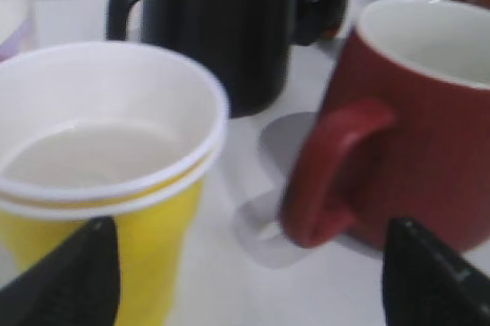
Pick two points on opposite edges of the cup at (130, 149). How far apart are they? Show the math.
Actual size ≈ 7.3 cm
Opposite edges: (13, 255), (212, 77)
Size in the image = √((212 − 13)² + (255 − 77)²) = 267 px
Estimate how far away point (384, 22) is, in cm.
22.2
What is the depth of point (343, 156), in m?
0.17
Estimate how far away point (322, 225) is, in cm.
19.7
